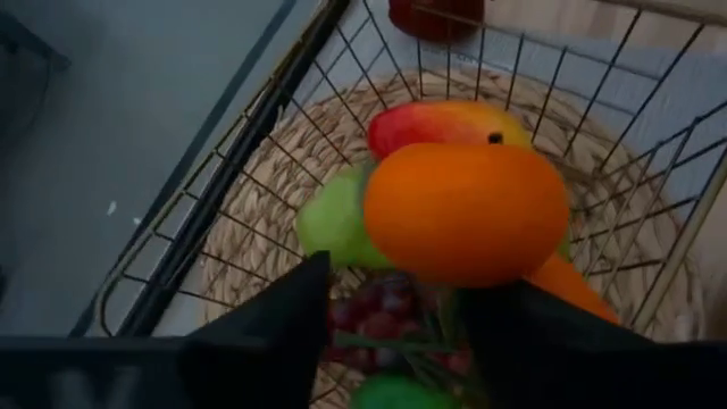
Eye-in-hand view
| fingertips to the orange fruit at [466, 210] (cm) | 4.9 |
